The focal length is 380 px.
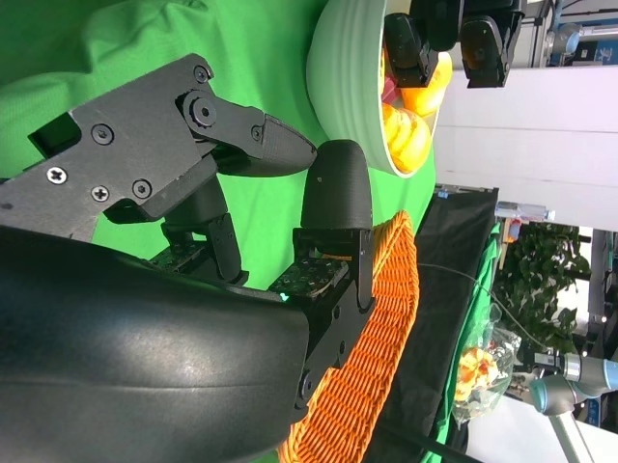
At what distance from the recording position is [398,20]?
273 millimetres

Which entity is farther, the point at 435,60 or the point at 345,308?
the point at 435,60

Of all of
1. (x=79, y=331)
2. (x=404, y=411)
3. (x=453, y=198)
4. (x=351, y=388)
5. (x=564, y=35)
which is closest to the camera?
(x=79, y=331)

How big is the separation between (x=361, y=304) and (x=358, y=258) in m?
0.019

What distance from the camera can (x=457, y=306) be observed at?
1.019 m

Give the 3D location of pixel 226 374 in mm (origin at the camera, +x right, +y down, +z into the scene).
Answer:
(-19, 32, 82)

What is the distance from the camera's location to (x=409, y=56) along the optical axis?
0.283 metres

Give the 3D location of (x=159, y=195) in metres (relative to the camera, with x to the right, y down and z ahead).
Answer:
(-0.041, -0.009, 0.100)

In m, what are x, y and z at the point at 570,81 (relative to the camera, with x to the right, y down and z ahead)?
(1.370, -0.797, 1.979)

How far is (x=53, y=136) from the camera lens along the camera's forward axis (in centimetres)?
9.0

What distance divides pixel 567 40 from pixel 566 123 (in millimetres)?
450

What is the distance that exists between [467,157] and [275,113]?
252.0 cm

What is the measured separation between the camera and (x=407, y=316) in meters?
0.518

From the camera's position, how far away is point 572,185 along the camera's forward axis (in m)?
2.402

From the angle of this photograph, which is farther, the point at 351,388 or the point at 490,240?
the point at 490,240

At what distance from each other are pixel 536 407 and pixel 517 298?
327.5 centimetres

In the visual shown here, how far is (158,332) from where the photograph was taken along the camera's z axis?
7.1 centimetres

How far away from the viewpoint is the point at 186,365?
0.244 feet

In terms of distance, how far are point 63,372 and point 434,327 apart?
1039 mm

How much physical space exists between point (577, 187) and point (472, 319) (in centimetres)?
195.2

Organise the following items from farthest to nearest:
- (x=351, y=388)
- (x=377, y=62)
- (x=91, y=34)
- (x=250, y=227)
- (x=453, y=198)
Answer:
(x=453, y=198)
(x=351, y=388)
(x=250, y=227)
(x=377, y=62)
(x=91, y=34)

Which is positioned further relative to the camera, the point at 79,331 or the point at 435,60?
the point at 435,60

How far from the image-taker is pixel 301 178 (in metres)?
0.375
